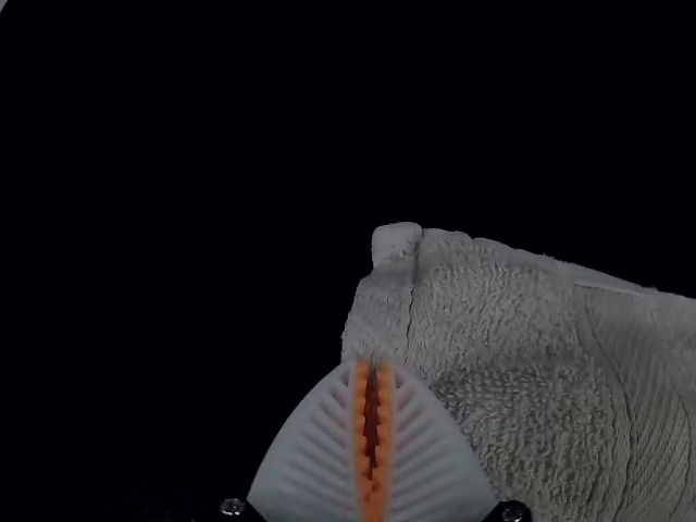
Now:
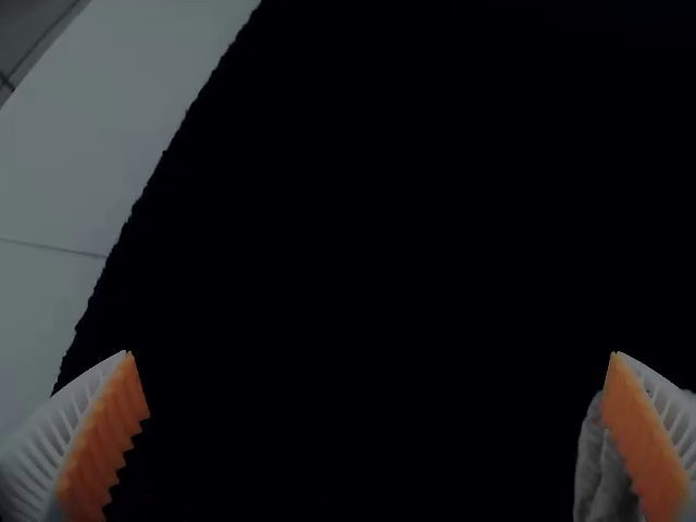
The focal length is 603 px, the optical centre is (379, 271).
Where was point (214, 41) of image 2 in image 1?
out of view
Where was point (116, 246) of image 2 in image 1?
out of view
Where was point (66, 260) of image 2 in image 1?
out of view
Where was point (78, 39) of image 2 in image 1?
out of view
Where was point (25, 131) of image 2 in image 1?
out of view
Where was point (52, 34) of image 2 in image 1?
out of view
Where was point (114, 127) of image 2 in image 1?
out of view
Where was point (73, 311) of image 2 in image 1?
out of view
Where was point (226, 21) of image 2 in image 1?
out of view
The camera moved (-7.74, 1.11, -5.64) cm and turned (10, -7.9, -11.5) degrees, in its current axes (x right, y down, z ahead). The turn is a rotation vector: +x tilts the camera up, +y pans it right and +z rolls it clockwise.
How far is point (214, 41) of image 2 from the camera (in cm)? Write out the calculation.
Same point in image 1: out of view, so can't triangulate
Estimated depth ≈ 41.0 cm
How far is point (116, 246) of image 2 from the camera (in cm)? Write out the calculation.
Same point in image 1: out of view, so can't triangulate
Estimated depth ≈ 28.6 cm
